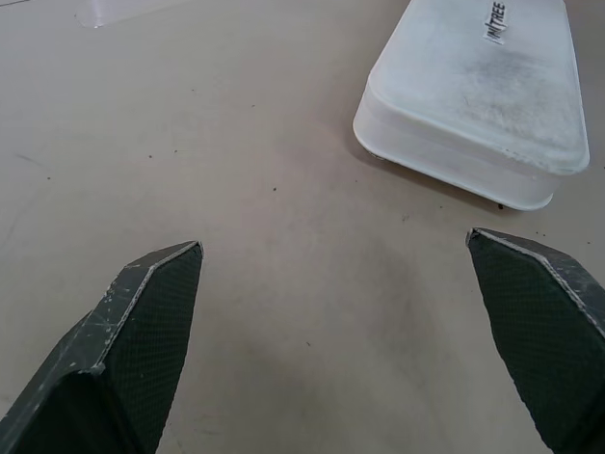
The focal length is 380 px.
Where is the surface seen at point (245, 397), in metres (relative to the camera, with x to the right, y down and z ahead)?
(-0.016, 0.047, 0.103)

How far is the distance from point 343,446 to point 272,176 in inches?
3.89

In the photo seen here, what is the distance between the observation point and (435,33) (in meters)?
0.171

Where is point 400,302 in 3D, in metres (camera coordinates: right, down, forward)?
(0.034, 0.026, 0.131)

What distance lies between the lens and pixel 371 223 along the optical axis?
0.494 ft

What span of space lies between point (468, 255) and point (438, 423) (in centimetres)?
6.7

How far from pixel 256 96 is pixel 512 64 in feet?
0.377

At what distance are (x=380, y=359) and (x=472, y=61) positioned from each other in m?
0.130

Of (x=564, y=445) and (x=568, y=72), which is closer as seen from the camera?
(x=564, y=445)

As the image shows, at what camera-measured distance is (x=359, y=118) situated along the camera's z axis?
152mm

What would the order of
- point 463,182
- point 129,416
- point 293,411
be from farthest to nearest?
point 463,182 → point 293,411 → point 129,416

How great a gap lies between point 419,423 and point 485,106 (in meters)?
0.116

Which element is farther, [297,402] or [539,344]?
[297,402]

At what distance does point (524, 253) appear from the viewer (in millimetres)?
78

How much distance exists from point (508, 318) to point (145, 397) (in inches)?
2.95

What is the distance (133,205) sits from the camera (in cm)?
13.7

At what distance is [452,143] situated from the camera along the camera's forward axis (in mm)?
142

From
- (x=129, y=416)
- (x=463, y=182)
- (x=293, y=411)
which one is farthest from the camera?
(x=463, y=182)

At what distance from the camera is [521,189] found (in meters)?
0.147

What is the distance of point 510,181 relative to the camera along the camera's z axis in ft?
0.479

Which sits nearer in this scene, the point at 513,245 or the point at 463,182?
the point at 513,245

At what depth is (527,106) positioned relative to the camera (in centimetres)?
14.9

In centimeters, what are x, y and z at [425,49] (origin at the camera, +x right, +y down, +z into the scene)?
(5.2, -7.6, 16.1)
